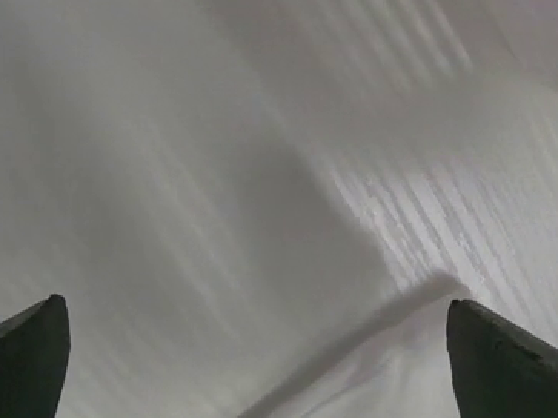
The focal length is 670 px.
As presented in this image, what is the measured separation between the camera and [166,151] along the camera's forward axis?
15.9 cm

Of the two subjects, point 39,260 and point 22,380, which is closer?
point 22,380

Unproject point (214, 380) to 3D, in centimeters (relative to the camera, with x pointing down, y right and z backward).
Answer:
(4.4, -1.7, -17.1)

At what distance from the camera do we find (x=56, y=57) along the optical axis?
5.95 inches

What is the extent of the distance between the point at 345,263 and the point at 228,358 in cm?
3.9

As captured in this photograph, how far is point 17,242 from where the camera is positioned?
15.7 cm

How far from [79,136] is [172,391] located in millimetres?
69

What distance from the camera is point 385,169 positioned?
168mm

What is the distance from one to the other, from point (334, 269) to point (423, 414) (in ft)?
0.164

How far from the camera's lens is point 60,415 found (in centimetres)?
16.7

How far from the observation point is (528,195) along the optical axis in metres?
0.175

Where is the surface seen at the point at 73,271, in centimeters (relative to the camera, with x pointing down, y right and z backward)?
(1.5, -5.0, -16.1)

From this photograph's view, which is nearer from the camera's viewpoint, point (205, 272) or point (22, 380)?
point (22, 380)

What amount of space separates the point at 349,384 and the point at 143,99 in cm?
9.1

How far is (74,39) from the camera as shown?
0.151 m

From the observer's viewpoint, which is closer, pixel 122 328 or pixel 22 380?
pixel 22 380

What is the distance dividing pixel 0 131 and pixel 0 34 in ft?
0.071

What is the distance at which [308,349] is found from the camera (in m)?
0.174

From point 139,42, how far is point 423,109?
0.232 ft

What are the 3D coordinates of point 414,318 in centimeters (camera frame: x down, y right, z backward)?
(2.9, 3.6, -17.7)

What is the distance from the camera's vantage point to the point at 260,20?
0.513 ft
